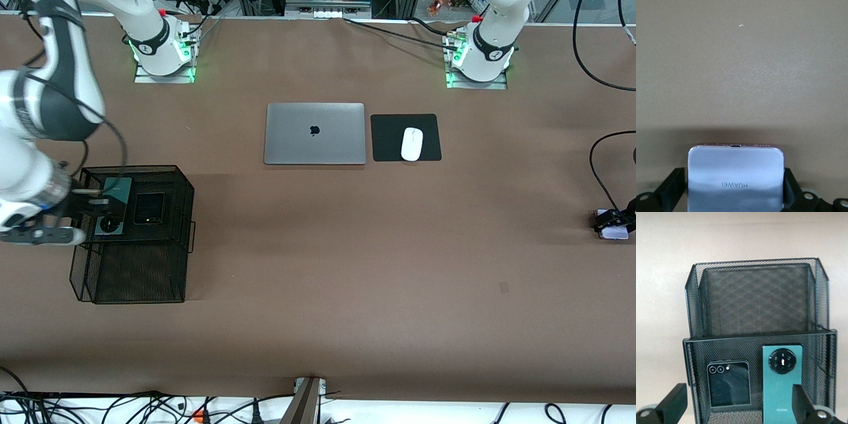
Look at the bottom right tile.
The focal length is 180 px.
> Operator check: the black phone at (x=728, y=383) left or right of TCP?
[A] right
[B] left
B
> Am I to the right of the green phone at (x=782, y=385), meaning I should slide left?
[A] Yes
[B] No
B
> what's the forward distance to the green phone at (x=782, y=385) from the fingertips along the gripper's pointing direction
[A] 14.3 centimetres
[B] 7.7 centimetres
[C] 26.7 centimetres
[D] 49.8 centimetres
A
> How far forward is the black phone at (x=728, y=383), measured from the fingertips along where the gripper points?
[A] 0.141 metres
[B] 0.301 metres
A
